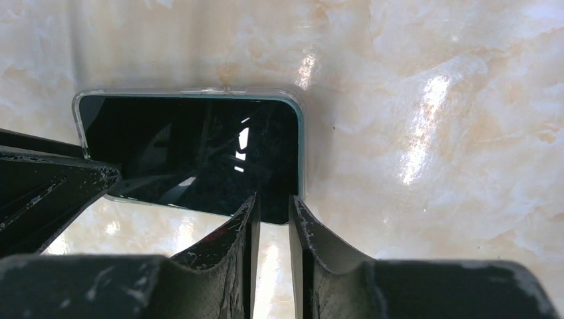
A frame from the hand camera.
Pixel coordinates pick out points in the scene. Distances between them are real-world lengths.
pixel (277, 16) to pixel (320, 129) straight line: 6.4 centimetres
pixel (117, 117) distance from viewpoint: 17.6 centimetres
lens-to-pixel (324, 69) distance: 15.2 centimetres
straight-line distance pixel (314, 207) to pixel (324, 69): 8.2 centimetres
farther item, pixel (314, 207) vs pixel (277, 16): Pixel (314, 207)
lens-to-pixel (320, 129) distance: 16.3 centimetres
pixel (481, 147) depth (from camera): 14.7 centimetres
